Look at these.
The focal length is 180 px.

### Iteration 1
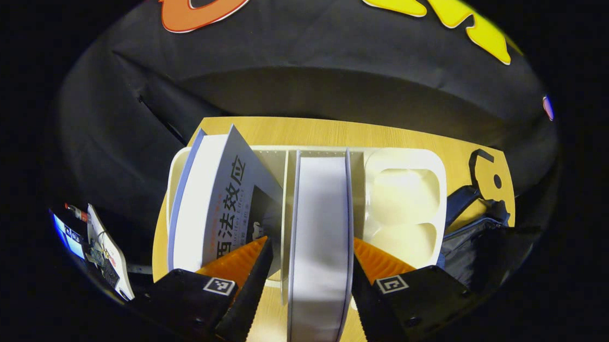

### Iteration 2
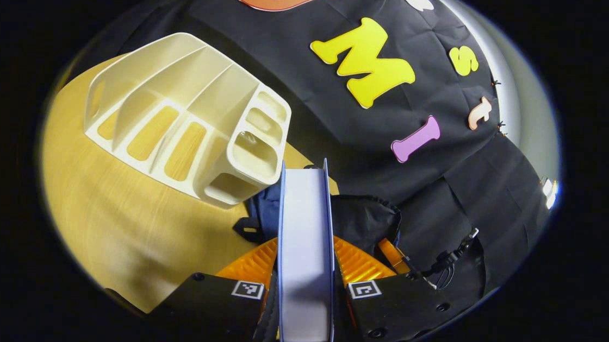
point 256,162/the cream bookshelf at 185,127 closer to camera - Point 256,162
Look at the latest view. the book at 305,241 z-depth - 111 millimeters
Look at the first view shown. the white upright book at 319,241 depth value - 106 millimeters
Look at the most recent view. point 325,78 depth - 507 millimeters
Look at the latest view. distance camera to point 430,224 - 758 millimeters
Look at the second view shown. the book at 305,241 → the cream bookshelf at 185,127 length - 387 millimeters
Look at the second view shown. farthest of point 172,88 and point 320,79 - Point 320,79
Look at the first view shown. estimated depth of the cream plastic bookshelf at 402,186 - 171 millimeters
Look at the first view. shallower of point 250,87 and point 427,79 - Point 427,79
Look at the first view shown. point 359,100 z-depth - 332 millimeters
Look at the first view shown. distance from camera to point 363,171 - 168 millimeters
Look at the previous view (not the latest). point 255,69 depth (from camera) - 288 millimeters
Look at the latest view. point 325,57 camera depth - 449 millimeters
